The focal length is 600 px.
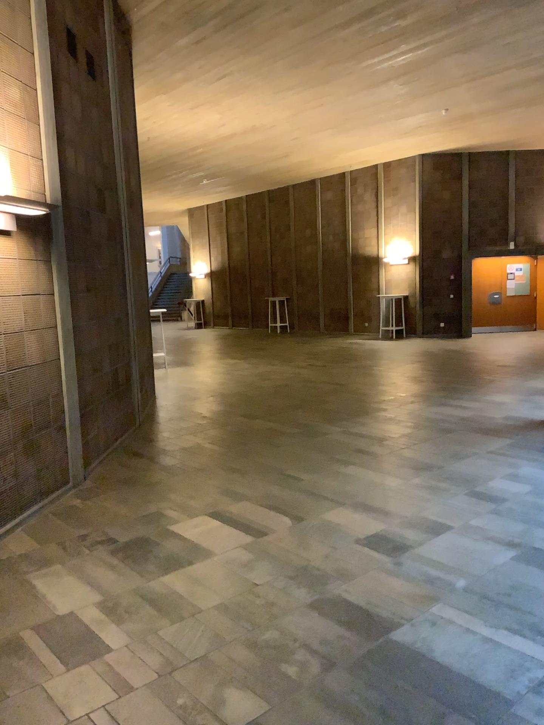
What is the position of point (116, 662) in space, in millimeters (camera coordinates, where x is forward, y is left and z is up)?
(2539, 652, -1301)

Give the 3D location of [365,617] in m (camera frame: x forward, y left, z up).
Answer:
(2.81, -0.44, -1.23)

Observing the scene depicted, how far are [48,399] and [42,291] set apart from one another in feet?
2.62

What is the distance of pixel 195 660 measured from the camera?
2543mm

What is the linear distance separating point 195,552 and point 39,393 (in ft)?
5.64

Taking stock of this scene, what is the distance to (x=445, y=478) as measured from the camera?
4648 millimetres

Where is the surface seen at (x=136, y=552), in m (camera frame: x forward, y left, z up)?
(3.60, 0.81, -1.18)

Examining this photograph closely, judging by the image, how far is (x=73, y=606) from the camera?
9.87ft

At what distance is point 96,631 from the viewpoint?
2773mm

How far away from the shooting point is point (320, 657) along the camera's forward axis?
253cm

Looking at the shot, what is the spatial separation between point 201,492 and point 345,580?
1.71 metres

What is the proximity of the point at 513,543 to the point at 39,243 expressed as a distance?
376 cm

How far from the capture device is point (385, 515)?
4023 millimetres

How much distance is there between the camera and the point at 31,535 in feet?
12.8

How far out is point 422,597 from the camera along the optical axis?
2961 mm

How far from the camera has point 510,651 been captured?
8.25 feet
